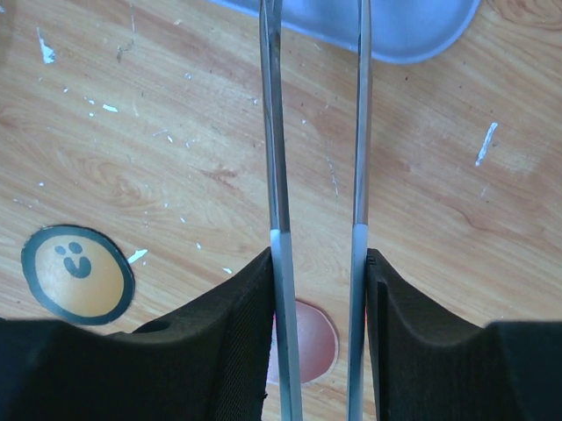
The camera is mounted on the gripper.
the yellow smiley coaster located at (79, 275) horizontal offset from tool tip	18.4 centimeters to the left
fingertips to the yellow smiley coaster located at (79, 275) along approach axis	5.8 centimeters
